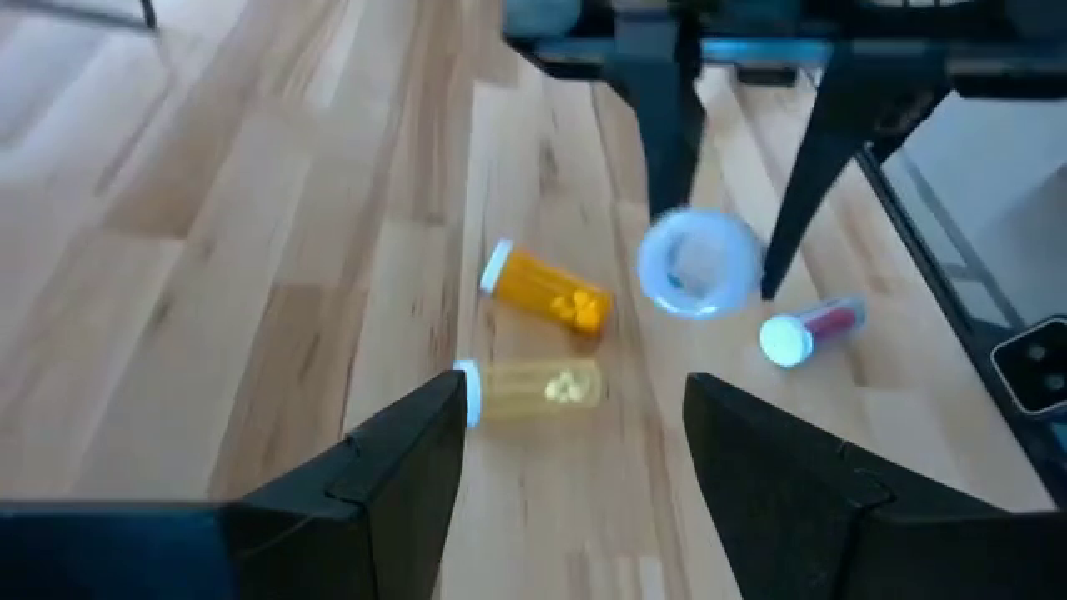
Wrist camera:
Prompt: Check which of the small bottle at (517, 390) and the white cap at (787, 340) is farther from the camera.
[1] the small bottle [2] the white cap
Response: 2

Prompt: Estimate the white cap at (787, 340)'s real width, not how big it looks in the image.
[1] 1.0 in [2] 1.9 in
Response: 1

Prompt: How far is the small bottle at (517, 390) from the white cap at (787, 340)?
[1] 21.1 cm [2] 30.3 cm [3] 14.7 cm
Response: 3

